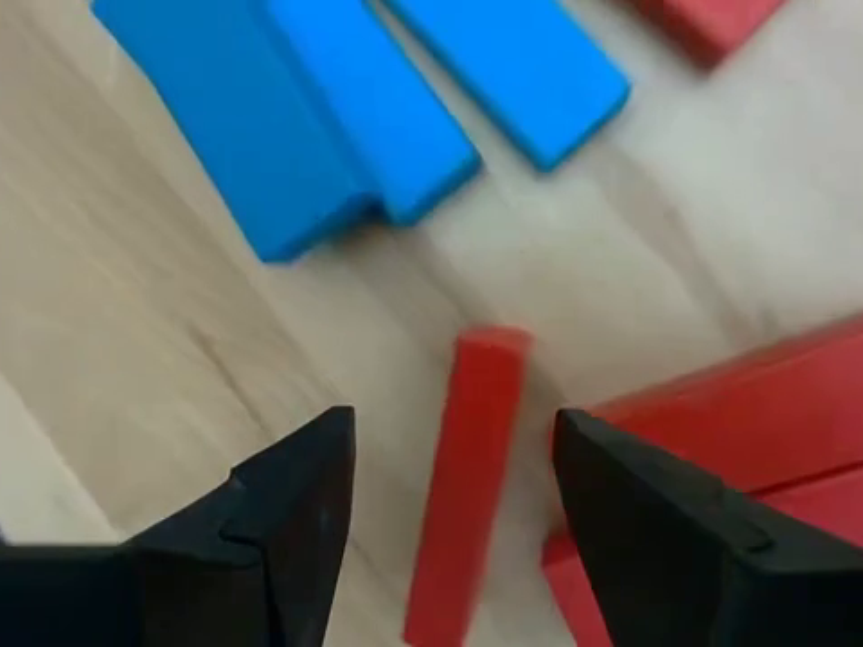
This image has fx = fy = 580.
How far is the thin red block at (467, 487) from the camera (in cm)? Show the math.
True size ≈ 1.6 cm
Endpoints: (431, 481), (500, 493)
Apparent size = √((500 − 431)² + (493 − 481)²) = 70 px
Distance = focal length × true size ÷ apparent size = 580 × 1.6 ÷ 70 = 13.3 cm
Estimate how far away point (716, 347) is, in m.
0.13
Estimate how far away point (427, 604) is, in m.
0.14
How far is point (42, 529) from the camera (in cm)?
20.3
